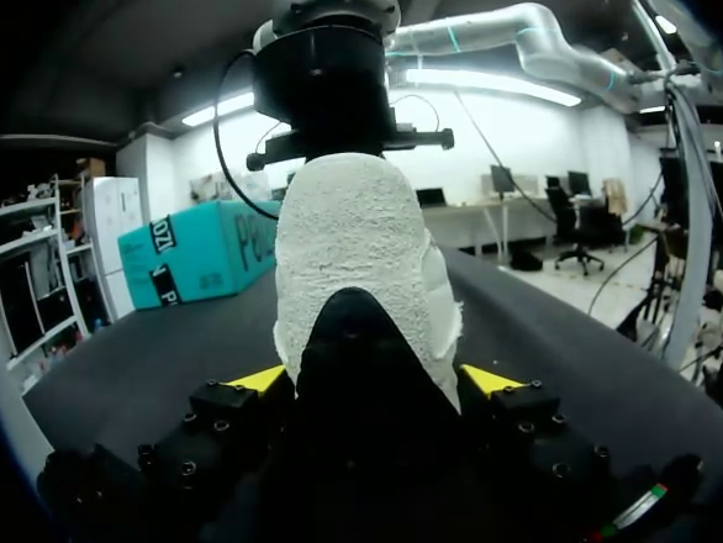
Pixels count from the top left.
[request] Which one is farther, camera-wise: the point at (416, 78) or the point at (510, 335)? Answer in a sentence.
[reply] It would be the point at (416, 78).
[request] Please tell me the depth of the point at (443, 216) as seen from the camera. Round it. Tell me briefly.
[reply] Depth: 3.2 m.
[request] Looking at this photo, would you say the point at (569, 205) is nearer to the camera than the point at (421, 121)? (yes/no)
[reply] yes
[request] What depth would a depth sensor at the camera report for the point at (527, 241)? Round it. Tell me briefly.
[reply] About 3.4 m.
